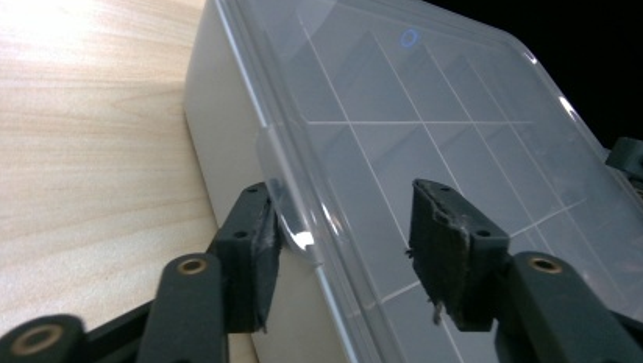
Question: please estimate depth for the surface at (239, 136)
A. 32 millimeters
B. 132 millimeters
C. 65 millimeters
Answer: B.

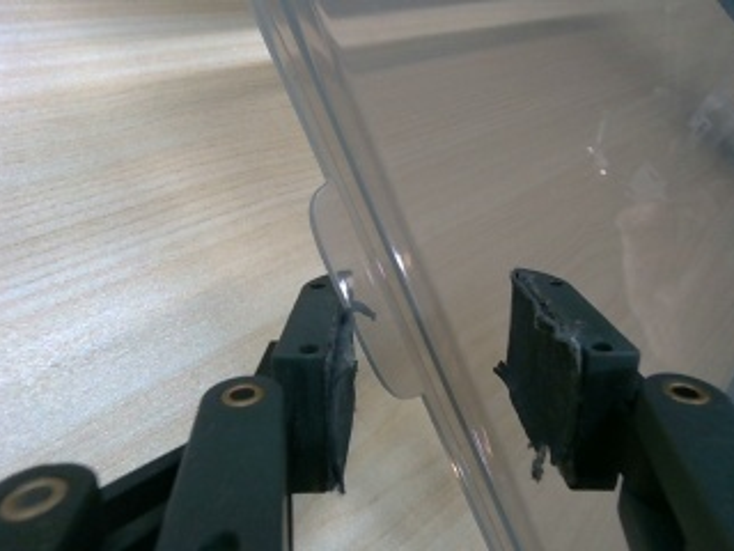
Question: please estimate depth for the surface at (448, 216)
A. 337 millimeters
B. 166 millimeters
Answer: B.

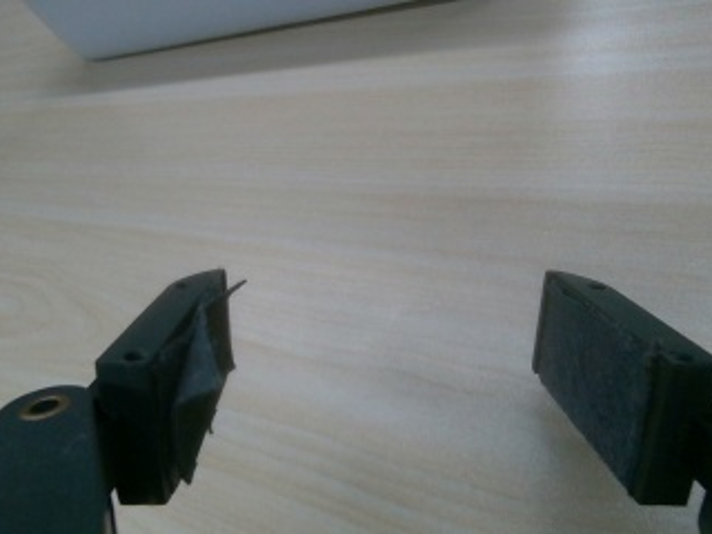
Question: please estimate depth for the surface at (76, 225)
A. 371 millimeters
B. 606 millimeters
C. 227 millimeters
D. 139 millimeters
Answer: C.

